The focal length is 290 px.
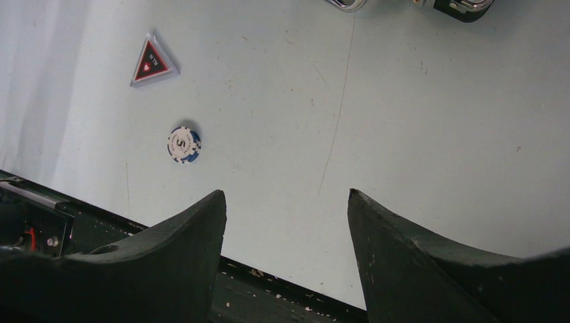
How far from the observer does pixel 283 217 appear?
0.988ft

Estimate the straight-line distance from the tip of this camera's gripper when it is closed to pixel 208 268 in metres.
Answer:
0.05

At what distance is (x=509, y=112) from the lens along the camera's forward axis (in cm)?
23.8

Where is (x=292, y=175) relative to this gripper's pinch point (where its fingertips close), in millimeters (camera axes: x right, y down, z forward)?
(6, -4, 150)

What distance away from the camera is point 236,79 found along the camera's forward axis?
0.33 meters

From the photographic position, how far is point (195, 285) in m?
0.10

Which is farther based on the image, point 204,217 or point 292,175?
point 292,175

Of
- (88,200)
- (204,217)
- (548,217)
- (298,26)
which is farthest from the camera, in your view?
(88,200)

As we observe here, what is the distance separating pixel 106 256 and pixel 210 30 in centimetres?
33.3

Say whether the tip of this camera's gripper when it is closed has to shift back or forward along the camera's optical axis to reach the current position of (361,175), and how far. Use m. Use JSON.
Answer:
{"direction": "forward", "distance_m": 0.127}

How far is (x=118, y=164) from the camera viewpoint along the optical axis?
380 millimetres

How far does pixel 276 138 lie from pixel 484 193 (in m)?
0.20

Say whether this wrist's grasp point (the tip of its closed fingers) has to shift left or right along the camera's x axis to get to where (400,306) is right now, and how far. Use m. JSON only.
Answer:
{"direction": "right", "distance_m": 0.032}

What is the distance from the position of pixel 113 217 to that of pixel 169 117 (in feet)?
0.52

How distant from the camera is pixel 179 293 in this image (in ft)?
0.28

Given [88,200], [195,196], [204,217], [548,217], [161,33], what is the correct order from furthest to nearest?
1. [88,200]
2. [161,33]
3. [195,196]
4. [548,217]
5. [204,217]

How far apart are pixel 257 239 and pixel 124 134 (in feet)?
0.75

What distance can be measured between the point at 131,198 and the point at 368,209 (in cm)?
34.9

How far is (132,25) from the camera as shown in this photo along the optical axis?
0.38 metres

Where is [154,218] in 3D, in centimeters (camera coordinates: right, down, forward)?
(-16.5, 6.9, 35.8)

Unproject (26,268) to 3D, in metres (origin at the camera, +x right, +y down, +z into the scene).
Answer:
(-0.036, 0.015, 0.039)

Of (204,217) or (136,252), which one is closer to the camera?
(136,252)

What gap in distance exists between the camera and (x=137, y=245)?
7.7 cm

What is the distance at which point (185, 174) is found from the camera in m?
0.34

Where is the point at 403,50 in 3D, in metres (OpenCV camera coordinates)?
(0.108, -0.104, 0.268)

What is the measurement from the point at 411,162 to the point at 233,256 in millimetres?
209

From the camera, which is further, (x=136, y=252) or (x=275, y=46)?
(x=275, y=46)
